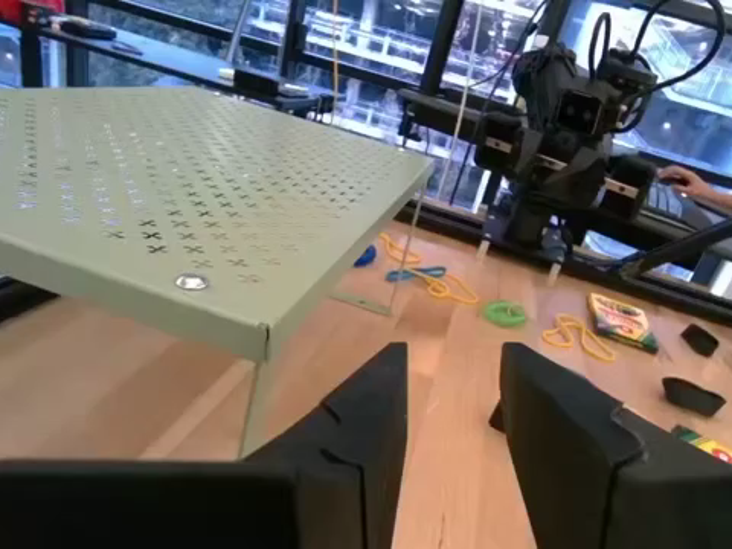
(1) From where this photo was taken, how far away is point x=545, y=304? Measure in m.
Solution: Approximately 0.590 m.
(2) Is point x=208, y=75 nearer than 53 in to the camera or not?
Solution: No.
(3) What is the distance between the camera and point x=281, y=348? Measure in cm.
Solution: Approximately 14.9 cm.
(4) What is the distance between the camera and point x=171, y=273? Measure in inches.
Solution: Approximately 6.0 in.
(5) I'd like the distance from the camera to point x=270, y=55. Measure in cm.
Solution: Approximately 335.2 cm.
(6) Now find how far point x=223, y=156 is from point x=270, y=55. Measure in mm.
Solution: Approximately 3416 mm.
